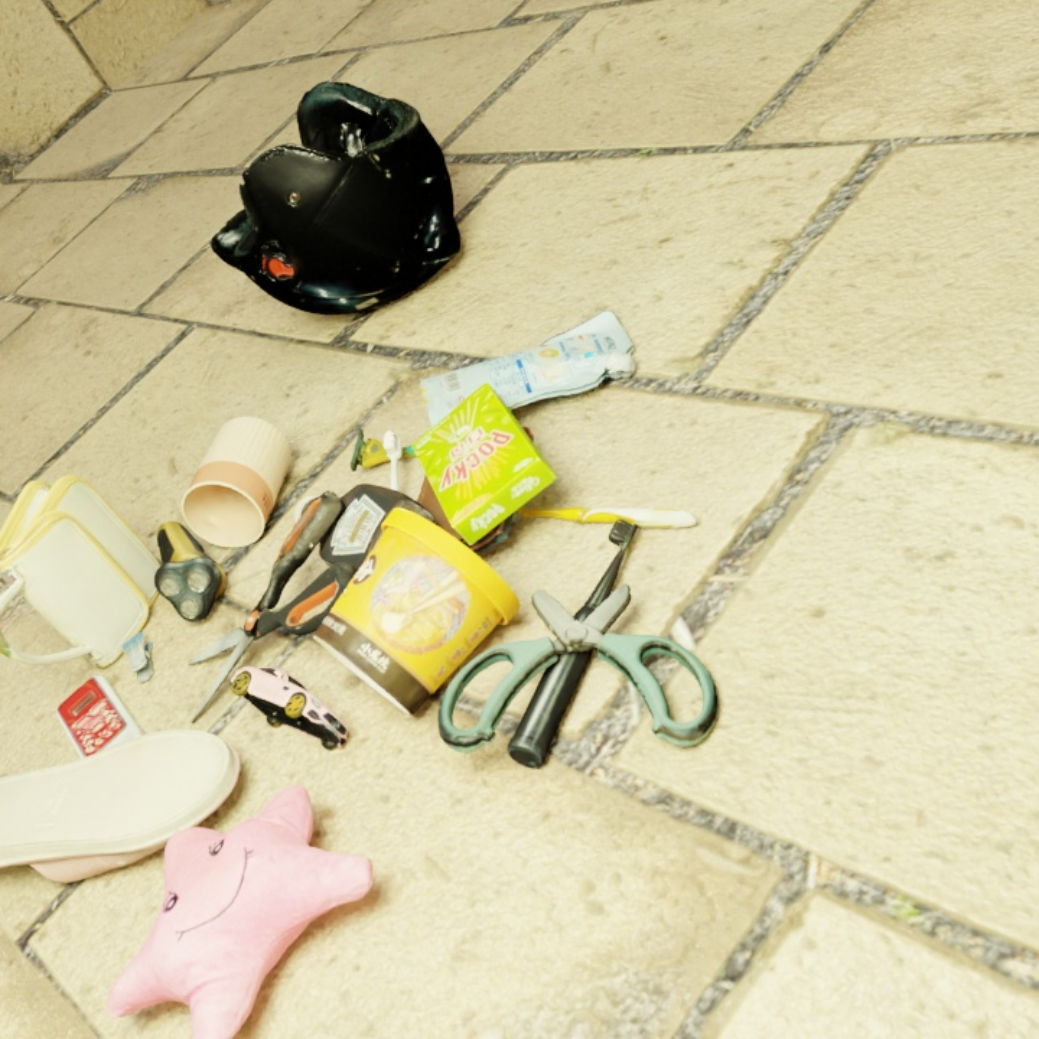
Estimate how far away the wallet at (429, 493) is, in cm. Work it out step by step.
Opposite edges: (420, 501), (531, 436)
Actual size across the view ~ 10.6 cm
Apparent size = sqrt((531 - 420)**2 + (501 - 436)**2) = 129 px
Focal length ~ 1320 px
Distance from the camera = focal length * actual size / apparent size = 1320 * 10.6 / 129 = 108.5 cm
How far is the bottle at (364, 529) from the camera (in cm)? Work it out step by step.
Opposite edges: (320, 558), (423, 503)
Actual size across the view ~ 9.9 cm
Apparent size = sqrt((423 - 320)**2 + (558 - 503)**2) = 117 px
Distance from the camera = focal length * actual size / apparent size = 1320 * 9.9 / 117 = 111.7 cm
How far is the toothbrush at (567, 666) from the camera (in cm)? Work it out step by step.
Opposite edges: (633, 524), (522, 764)
Actual size across the view ~ 18.5 cm
Apparent size = sqrt((633 - 522)**2 + (764 - 524)**2) = 264 px
Distance from the camera = focal length * actual size / apparent size = 1320 * 18.5 / 264 = 92.5 cm
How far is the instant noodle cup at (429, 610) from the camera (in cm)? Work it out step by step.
Opposite edges: (467, 546), (357, 676)
Actual size across the view ~ 12.5 cm
Apparent size = sqrt((467 - 357)**2 + (676 - 546)**2) = 170 px
Distance from the camera = focal length * actual size / apparent size = 1320 * 12.5 / 170 = 97.1 cm
